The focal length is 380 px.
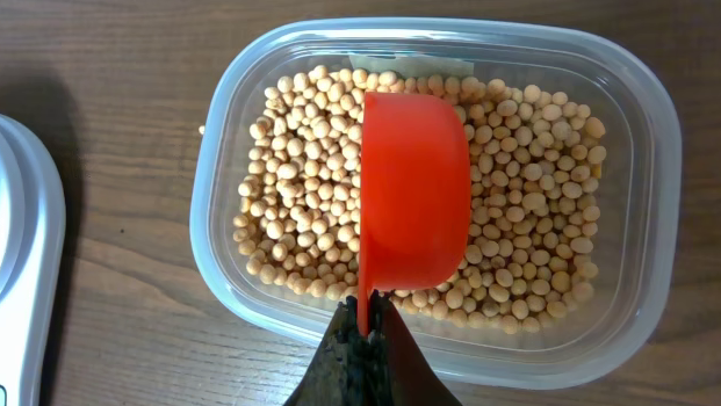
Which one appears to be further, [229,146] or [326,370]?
[229,146]

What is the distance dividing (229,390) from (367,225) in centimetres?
17.4

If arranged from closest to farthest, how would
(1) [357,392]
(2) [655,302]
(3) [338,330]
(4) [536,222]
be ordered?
1. (1) [357,392]
2. (3) [338,330]
3. (2) [655,302]
4. (4) [536,222]

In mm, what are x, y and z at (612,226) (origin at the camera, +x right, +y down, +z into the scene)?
(86, 8, 129)

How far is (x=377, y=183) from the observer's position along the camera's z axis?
0.301 feet

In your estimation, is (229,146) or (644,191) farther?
(229,146)

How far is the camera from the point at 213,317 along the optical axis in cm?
21.7

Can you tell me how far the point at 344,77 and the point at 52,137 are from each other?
0.226 m

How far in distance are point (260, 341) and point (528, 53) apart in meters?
0.190

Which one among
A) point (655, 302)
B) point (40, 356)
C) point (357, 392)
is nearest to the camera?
point (357, 392)

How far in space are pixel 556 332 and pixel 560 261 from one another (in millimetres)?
26

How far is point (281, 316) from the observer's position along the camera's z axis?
0.447ft

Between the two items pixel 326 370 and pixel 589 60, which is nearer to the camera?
pixel 326 370

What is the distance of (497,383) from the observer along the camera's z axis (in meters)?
0.122

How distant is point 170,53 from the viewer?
23.8cm

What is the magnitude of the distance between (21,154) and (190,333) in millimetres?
149

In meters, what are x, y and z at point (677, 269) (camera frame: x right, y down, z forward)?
(0.144, 0.030, 0.172)

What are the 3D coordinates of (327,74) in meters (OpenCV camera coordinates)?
(-0.013, -0.053, 0.154)

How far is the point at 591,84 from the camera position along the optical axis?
12.9 centimetres

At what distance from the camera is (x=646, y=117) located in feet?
0.390

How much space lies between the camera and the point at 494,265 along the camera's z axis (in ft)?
0.471

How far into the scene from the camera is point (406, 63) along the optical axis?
0.144 metres

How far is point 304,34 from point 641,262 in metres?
0.136
